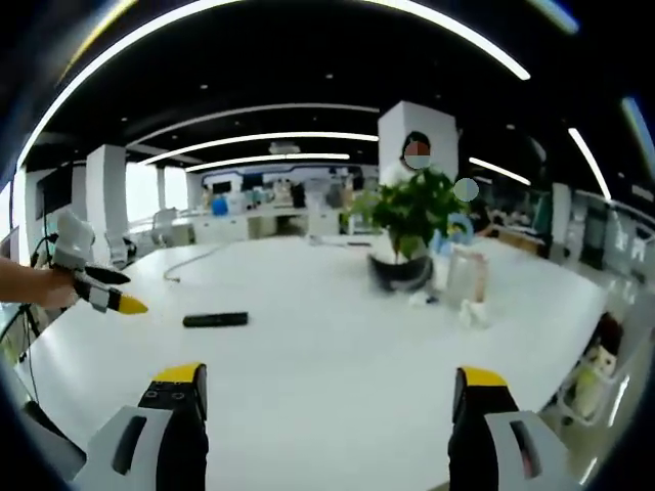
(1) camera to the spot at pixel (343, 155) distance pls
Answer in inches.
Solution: 183.7
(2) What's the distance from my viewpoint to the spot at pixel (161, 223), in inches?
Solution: 83.8
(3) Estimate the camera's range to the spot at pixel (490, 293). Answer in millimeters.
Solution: 481
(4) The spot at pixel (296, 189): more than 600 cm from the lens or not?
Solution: no
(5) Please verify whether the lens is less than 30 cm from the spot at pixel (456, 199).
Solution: no
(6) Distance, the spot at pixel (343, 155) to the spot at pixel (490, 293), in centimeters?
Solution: 495.3
